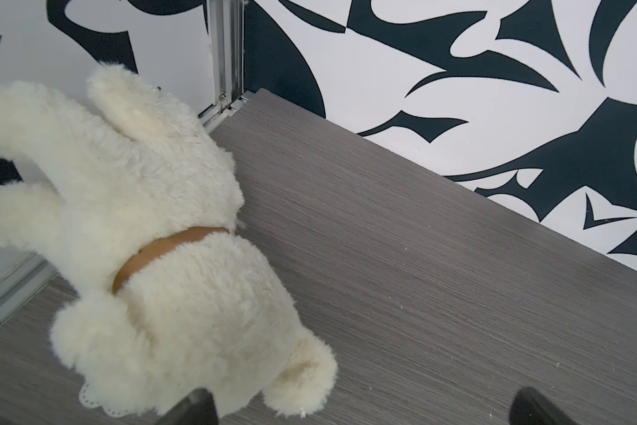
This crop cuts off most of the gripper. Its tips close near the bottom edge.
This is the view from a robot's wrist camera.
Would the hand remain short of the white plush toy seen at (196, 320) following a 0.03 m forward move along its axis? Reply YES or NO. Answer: YES.
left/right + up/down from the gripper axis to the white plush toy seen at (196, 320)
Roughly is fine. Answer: Left 3 in, then down 1 in.
